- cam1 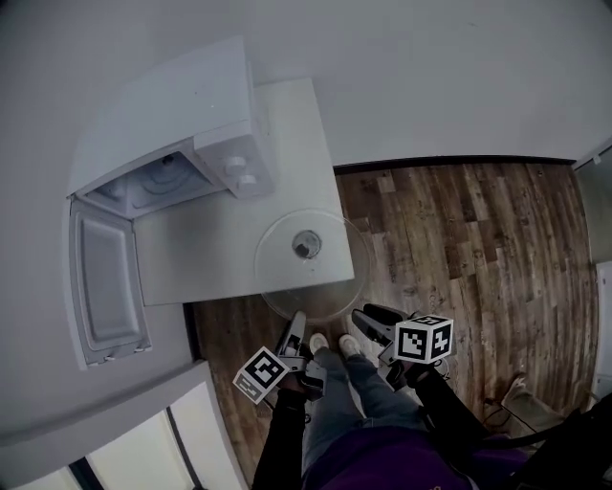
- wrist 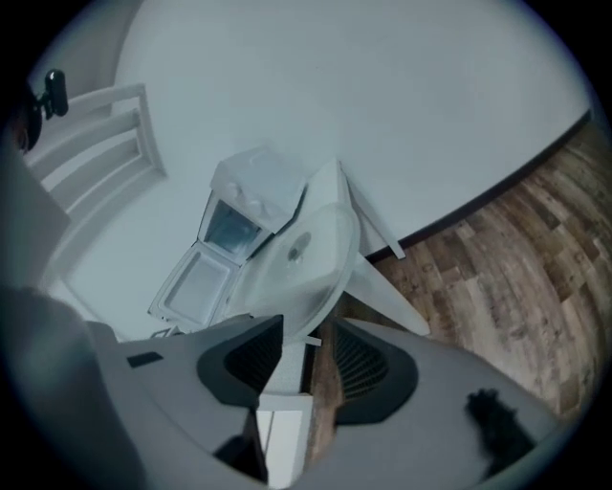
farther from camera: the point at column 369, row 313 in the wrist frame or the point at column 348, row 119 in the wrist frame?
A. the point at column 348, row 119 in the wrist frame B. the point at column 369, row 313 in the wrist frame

B

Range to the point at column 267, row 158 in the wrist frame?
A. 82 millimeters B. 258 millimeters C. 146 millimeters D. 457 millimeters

D

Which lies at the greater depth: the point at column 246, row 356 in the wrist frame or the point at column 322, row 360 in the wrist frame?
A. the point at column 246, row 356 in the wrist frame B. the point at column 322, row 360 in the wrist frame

B

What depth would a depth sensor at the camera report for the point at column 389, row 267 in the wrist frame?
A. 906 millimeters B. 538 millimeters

A

